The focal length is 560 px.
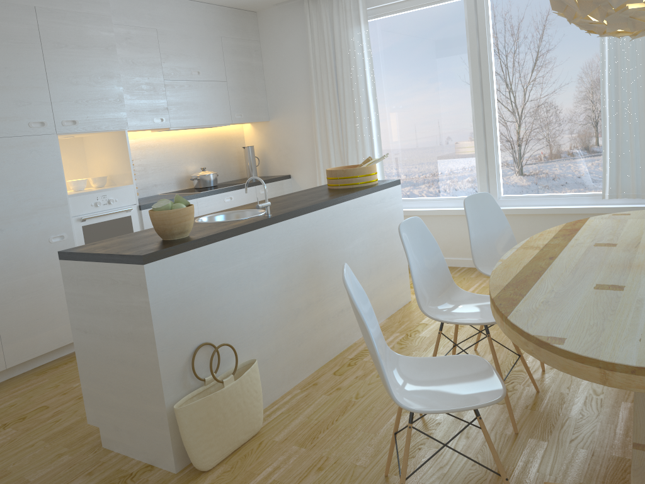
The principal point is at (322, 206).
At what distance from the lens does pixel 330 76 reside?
217 inches

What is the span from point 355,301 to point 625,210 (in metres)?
3.39

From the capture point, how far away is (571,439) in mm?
2296

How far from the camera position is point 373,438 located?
246 cm

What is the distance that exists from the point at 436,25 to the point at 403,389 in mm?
3886

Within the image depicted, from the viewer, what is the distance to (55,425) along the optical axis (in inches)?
115

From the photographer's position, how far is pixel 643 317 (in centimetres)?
162

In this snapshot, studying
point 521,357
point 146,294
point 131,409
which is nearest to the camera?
point 146,294

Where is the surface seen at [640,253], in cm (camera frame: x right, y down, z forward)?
(130, 19, 228)

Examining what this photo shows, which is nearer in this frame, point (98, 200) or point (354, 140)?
point (98, 200)

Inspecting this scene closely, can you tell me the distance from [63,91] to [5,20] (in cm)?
55

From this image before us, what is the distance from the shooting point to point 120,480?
2358 millimetres

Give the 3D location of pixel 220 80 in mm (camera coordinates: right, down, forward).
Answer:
(-1003, -1239, 5463)

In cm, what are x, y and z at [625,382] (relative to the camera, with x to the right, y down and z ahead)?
(73, 43, 135)

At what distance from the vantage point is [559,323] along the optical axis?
5.38 feet

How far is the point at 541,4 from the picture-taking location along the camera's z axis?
177 inches

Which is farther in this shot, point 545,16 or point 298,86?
point 298,86

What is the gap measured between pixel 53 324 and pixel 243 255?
1.88 m

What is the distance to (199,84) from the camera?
17.2 ft

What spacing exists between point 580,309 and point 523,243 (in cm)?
97

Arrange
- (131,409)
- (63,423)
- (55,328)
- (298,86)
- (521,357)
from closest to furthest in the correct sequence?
1. (131,409)
2. (521,357)
3. (63,423)
4. (55,328)
5. (298,86)

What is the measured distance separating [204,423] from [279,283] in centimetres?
86

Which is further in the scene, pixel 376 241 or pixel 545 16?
pixel 545 16
